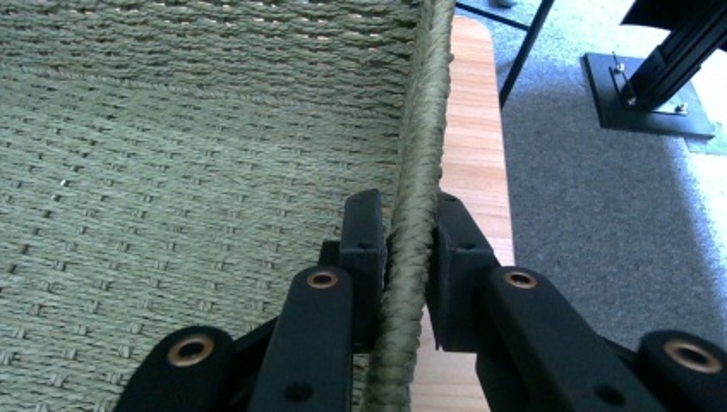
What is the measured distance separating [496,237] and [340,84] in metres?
0.124

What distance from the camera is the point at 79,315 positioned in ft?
0.559

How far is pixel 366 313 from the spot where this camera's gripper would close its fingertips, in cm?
4.1

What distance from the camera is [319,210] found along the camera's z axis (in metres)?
0.202

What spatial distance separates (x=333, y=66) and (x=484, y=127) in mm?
105

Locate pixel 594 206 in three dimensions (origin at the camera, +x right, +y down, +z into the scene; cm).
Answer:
(60.4, 0.3, 96.8)

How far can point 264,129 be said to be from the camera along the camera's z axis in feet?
0.747

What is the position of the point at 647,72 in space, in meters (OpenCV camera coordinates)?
(0.825, -0.385, 1.072)

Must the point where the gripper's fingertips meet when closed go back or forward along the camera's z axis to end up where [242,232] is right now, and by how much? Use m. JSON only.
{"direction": "forward", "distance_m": 0.082}

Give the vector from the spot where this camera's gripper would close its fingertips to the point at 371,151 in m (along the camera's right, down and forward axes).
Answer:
(-0.004, -0.038, 0.109)

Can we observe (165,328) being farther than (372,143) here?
No

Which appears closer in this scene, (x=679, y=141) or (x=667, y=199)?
(x=667, y=199)

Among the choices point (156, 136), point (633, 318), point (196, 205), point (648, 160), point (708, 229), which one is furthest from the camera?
point (648, 160)

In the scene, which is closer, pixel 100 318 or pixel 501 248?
pixel 100 318

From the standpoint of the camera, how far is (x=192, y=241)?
190mm

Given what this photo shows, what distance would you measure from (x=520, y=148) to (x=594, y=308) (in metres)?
0.453

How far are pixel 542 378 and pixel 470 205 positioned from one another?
16.7 centimetres

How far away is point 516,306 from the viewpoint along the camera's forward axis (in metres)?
0.064

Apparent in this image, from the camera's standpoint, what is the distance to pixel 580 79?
46.84 inches

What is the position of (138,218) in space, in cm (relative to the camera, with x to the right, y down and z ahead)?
(-11.8, 0.7, 19.5)

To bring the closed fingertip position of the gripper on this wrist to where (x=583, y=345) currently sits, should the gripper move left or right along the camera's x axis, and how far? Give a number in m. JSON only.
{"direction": "right", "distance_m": 0.024}

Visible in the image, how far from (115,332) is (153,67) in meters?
0.155

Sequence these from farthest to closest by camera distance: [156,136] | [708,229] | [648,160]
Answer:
[648,160] → [708,229] → [156,136]

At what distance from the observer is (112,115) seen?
0.749 ft

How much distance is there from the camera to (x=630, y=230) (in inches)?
36.88

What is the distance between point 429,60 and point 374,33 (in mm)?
99

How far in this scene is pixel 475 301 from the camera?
7.7cm
